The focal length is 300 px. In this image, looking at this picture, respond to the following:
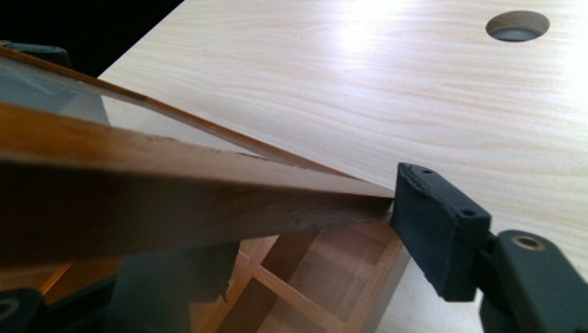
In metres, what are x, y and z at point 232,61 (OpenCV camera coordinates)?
(-0.082, -0.140, 0.405)

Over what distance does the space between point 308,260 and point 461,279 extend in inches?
5.83

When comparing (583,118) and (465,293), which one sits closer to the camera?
(465,293)

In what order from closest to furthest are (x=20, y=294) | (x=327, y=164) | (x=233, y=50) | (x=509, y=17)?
1. (x=20, y=294)
2. (x=327, y=164)
3. (x=509, y=17)
4. (x=233, y=50)

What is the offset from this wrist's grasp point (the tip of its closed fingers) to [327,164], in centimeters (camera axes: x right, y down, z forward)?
(2.1, -0.8, 14.9)

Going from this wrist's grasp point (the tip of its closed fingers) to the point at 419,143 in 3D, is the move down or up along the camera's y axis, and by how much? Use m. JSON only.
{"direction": "up", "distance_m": 0.025}

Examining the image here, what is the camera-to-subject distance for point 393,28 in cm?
34.3

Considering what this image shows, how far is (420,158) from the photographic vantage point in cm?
23.8

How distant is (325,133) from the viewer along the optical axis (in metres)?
0.283

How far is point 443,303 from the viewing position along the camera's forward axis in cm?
18.0

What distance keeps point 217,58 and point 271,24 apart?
9.2cm

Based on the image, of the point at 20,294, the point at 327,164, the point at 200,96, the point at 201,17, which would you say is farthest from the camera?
the point at 201,17

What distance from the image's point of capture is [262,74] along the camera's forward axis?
0.367 m

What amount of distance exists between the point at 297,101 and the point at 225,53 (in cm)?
17.0

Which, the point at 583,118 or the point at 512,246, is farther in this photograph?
the point at 583,118

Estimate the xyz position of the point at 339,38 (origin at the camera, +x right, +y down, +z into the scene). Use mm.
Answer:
(55, -154, 362)

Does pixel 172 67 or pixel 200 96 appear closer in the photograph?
pixel 200 96

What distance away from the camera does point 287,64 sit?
14.29 inches

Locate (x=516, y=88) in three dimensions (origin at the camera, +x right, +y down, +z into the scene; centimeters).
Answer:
(18.6, -6.5, 24.9)

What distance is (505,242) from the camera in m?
0.064

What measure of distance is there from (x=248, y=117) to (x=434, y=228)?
274 millimetres

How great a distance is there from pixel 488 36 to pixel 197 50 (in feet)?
1.226

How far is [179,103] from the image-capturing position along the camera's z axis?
38.6 centimetres

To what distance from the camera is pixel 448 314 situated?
17.6cm

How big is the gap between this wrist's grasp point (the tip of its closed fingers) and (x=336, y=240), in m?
0.116

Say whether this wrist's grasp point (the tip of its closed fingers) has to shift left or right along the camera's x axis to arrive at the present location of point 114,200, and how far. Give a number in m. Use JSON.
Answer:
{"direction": "left", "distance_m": 0.032}

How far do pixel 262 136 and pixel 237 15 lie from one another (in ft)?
0.905
